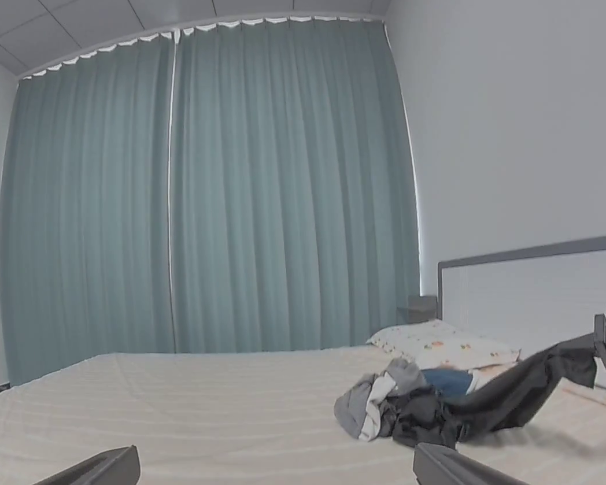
Input: Camera-to-pixel (472, 170) range? Use m. Reply in plain English.
Output: The distance from the camera to pixel (472, 170) is 1.41 metres.
Input: Camera-to-pixel (434, 94) range? Use m. Reply in plain English.
Output: The distance from the camera to pixel (434, 94) is 1.73 metres.
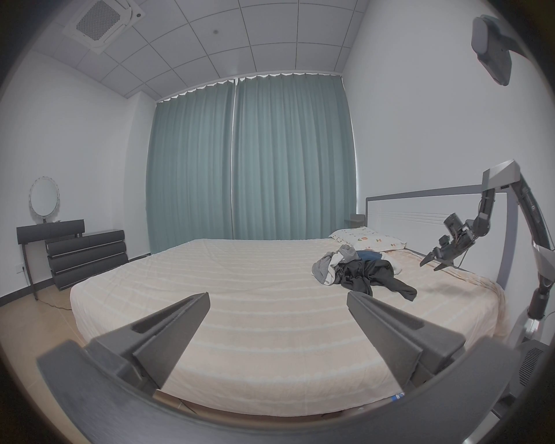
Input: Camera-to-pixel (198, 221) range? Use m. Reply in plain English.
Output: The distance from the camera to pixel (198, 221) is 2.06 metres.
Input: Camera-to-pixel (279, 225) range? Use m. Reply in plain English.
Output: The distance from the camera to pixel (279, 225) is 1.98 metres.
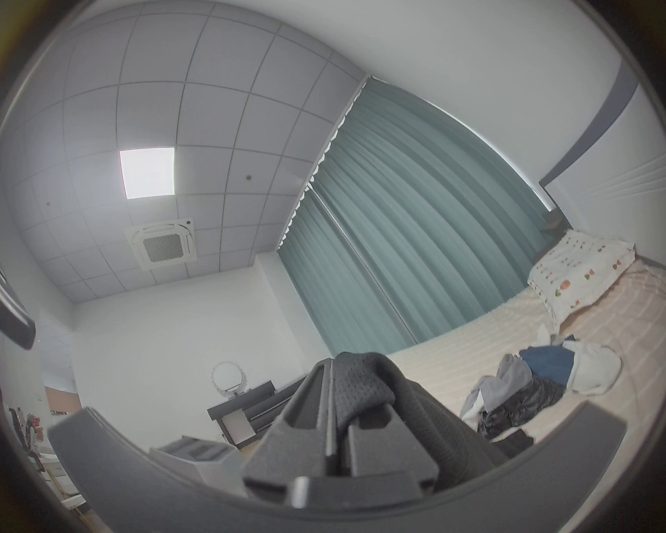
Input: Camera-to-pixel (303, 250) range? Use m. Reply in plain English.
Output: The distance from the camera to pixel (303, 250) is 2.99 metres.
Input: Camera-to-pixel (256, 377) range? Use m. Reply in plain English.
Output: The distance from the camera to pixel (256, 377) is 2.48 metres.
